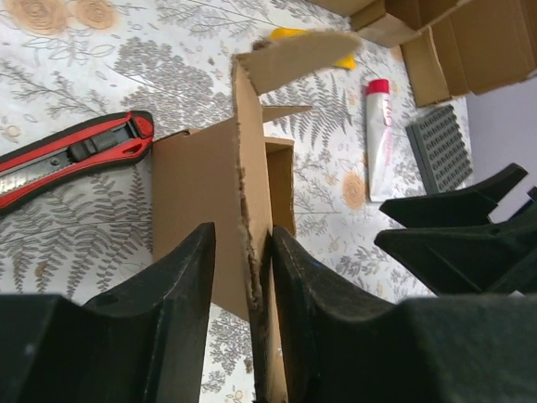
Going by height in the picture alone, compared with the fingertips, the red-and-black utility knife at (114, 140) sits higher.
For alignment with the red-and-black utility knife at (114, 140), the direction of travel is left.
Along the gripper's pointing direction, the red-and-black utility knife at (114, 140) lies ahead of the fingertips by 0.11 meters.
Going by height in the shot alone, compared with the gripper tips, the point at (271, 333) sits lower.
